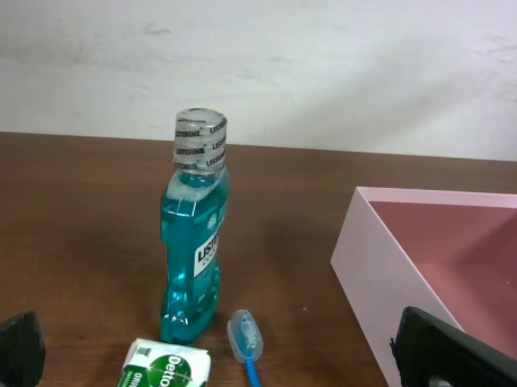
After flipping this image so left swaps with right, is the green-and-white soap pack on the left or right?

right

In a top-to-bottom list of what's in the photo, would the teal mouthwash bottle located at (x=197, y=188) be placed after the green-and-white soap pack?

no

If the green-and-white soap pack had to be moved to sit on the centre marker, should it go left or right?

right

